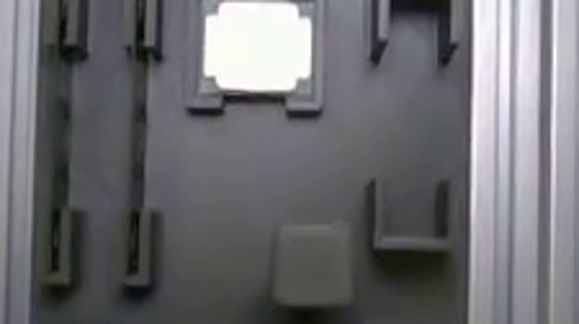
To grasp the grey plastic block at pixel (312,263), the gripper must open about 2.6 centimetres.
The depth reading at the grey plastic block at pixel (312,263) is 34.7 centimetres.
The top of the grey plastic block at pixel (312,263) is 14.3 centimetres above the table.
